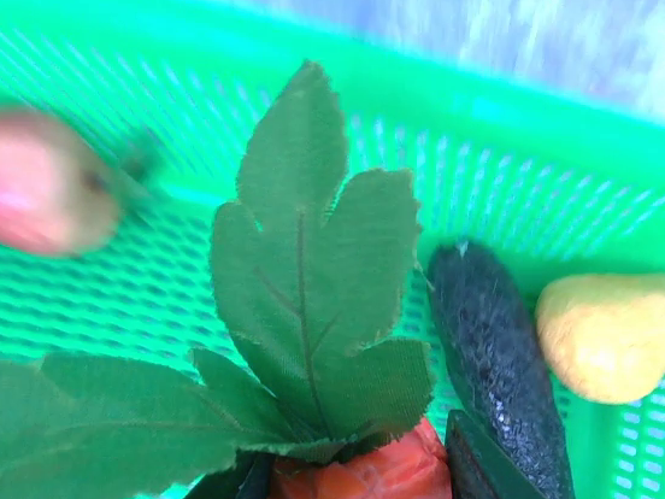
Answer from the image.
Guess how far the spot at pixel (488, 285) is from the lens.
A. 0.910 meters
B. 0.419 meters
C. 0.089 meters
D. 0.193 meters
D.
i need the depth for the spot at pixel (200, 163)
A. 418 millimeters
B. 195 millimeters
B.
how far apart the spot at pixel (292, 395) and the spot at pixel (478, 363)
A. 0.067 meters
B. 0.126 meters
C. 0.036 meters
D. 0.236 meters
B.
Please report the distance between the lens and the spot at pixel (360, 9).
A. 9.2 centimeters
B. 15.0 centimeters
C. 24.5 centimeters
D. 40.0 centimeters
C.
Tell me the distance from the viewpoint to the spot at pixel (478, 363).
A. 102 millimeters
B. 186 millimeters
B.
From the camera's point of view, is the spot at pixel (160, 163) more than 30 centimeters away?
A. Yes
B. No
B.
